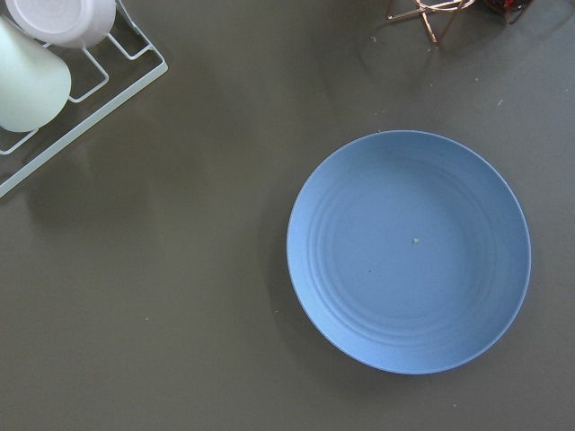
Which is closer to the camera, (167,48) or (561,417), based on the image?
(561,417)

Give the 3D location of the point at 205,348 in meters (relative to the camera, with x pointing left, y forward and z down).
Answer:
(0.078, 0.395, 0.124)

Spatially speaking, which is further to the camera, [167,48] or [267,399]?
[167,48]

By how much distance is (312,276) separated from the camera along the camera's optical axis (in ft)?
1.301

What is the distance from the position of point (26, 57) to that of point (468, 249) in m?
0.415

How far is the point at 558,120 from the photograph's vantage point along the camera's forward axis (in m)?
0.438

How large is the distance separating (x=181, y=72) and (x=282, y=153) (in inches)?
5.63

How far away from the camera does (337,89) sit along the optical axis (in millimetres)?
446

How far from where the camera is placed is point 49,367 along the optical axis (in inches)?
15.44

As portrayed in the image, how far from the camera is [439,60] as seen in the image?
452 mm

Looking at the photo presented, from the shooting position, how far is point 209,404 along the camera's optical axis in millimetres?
385

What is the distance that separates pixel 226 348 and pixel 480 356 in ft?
0.781

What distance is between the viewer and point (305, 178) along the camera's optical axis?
42.8cm

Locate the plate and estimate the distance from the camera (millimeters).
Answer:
[408, 250], 409 millimeters

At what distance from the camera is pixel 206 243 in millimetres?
415

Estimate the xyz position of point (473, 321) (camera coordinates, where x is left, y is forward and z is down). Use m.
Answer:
(-0.171, 0.385, 0.096)

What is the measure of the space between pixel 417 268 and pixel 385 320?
2.30 inches

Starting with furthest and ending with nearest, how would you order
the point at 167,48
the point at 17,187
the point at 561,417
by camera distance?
the point at 167,48
the point at 17,187
the point at 561,417
